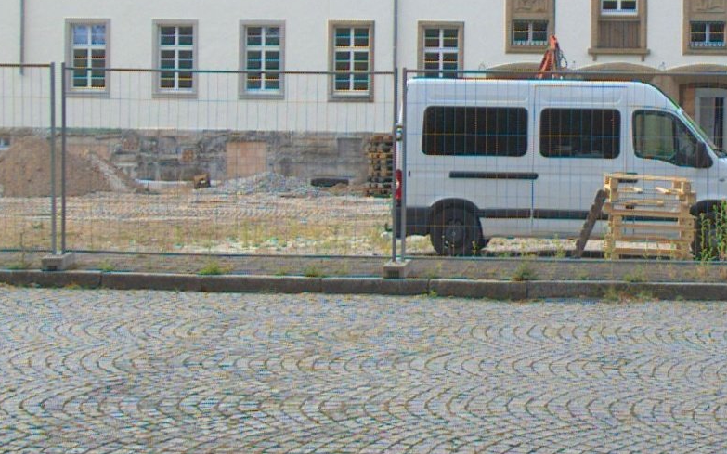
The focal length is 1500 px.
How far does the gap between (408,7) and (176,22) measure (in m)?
7.75

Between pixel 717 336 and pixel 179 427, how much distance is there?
4.86m

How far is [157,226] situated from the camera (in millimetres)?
28587

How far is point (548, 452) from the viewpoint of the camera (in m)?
7.25

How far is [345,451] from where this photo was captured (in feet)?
23.8

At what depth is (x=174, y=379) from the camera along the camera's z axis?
30.1ft

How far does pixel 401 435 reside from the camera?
24.6 feet

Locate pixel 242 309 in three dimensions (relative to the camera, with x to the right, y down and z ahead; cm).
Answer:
(-100, 66, 1282)

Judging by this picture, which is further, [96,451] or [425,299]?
[425,299]

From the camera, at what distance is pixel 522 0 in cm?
4864

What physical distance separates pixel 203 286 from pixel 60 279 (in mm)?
1452

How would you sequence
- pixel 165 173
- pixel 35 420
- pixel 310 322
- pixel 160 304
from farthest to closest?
pixel 165 173 > pixel 160 304 > pixel 310 322 > pixel 35 420

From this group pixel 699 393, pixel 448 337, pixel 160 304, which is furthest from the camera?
pixel 160 304

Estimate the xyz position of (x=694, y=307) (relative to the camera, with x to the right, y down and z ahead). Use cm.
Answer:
(301, 71, 1347)

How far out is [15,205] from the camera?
35.8 meters

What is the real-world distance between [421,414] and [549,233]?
42.3 feet

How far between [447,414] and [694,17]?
1646 inches

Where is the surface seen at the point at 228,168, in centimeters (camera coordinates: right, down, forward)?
(-445, -186, 5070)

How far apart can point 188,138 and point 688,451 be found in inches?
1751

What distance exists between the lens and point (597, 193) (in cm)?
2040

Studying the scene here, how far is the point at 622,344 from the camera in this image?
34.4 ft

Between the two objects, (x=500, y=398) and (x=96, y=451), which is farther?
(x=500, y=398)

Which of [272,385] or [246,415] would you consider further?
[272,385]
